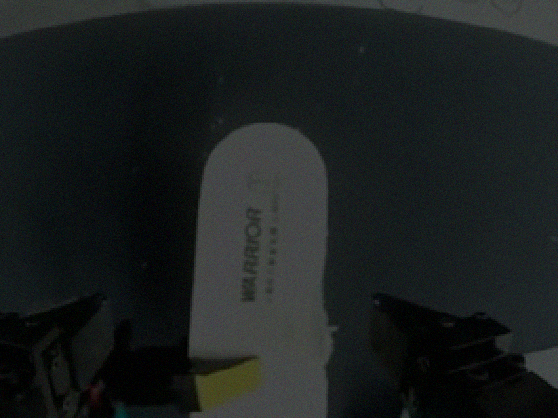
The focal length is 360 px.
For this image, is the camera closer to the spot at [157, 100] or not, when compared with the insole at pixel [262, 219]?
No.

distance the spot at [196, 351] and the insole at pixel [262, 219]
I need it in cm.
8.2

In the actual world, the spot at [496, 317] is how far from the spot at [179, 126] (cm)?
40.1

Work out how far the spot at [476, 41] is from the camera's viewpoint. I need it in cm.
27.0

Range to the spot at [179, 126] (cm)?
30.3

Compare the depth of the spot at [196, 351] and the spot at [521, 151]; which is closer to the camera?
spot at [196, 351]

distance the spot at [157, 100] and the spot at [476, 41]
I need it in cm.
30.4

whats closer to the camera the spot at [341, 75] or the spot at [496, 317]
spot at [341, 75]

